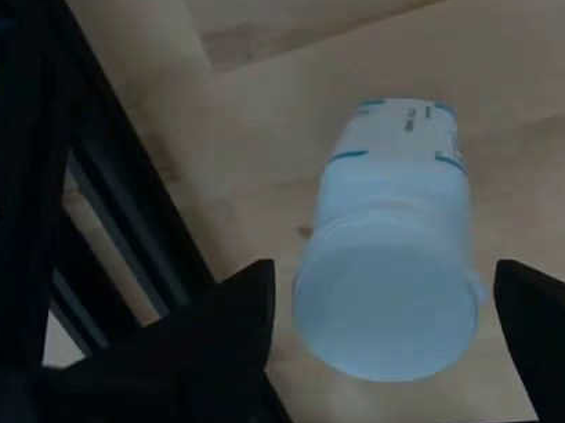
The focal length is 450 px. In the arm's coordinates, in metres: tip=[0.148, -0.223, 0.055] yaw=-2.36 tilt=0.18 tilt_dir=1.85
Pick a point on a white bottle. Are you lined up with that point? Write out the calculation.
White bottle: pixel (388, 256)
Spot straight below the gripper: (390, 282)
Gap right in the image ≈ -0.001 m
Gap up in the image ≈ 0.017 m
Image right, in the arm's axes = (cos(yaw), sin(yaw)) = (cos(-2.36), sin(-2.36)) = (-0.710, -0.704)
Image up, in the arm's axes = (-sin(yaw), cos(yaw)) = (0.704, -0.710)
Move = gap right * image right + gap up * image up = -0.001 * (-0.710, -0.704) + 0.017 * (0.704, -0.710) = (0.013, -0.011) m
Target = tip + move = (0.148, -0.223) + (0.013, -0.011) = (0.161, -0.234) m
Length of the move = sqrt(0.013^2 + (-0.011)^2) = 0.017 m
Lined up (within 0.02 m)? 0.017 < 0.02, so yes
